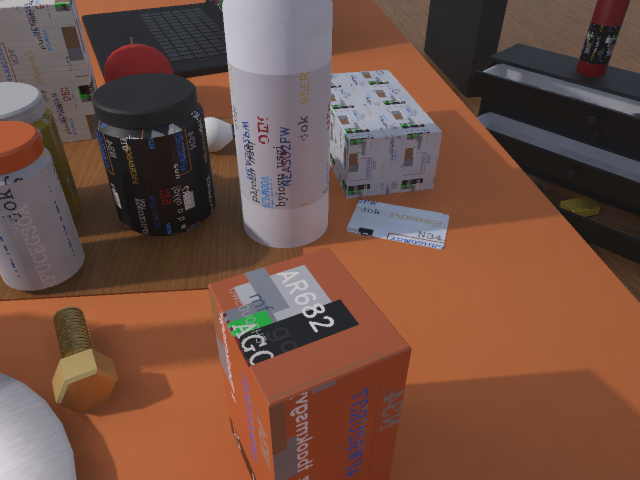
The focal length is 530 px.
Prompt: What's nearer the camera in this picture, the bolt at pixel x=80, y=364 or the box at pixel x=309, y=371?
Response: the box

Prompt: Which is the more faraway one, the spot at pixel x=425, y=116 or the spot at pixel x=614, y=6?
Response: the spot at pixel x=614, y=6

Prompt: Which is farther from the spot the photo was taken from, the card at pixel x=399, y=224 or the spot at pixel x=274, y=452?
Response: the card at pixel x=399, y=224

Prompt: In this photo, does the spot at pixel x=554, y=74 lie less than 140in from the point the shot was taken from? (Y/N)
Response: Y

Prompt: I need the actual distance from the card at pixel x=399, y=224 to the box at pixel x=309, y=371, not the on-screen one. Answer in inches. A rough figure will do.
Response: 12in

Prompt: Depth-wise, the spot at pixel x=378, y=66 or the spot at pixel x=82, y=406: which comes first?
Response: the spot at pixel x=82, y=406

Prompt: I'm wondering how far the bolt at pixel x=80, y=364 is from the spot at pixel x=554, y=74. Answer in inches. A rough figure will do.
Response: 69in

